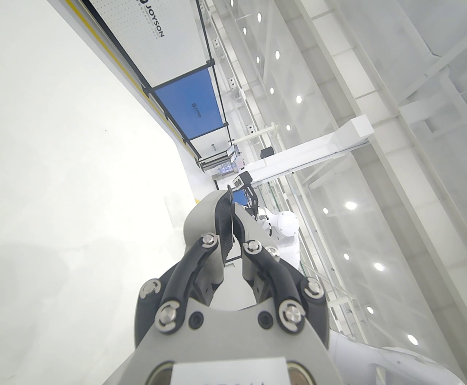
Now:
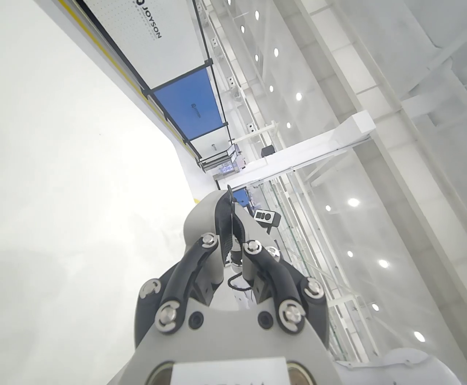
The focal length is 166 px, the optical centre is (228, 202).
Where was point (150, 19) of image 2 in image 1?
[153, 17]
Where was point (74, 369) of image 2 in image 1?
[79, 360]
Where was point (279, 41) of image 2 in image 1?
[280, 43]
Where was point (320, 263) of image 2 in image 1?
[317, 265]
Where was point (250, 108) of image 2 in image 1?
[250, 109]
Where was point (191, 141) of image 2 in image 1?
[191, 141]
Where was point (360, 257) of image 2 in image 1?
[356, 260]
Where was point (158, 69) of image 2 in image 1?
[160, 67]
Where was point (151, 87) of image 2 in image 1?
[152, 86]
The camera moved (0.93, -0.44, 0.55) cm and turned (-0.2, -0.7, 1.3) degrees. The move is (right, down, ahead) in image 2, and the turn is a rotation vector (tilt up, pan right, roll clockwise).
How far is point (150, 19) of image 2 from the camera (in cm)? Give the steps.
Match in image 1: (153, 17)
Lens distortion: too large to triangulate
Estimated depth ≈ 149.8 cm
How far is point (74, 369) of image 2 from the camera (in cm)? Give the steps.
Match in image 1: (79, 360)
Lens distortion: too large to triangulate
Estimated depth ≈ 14.7 cm
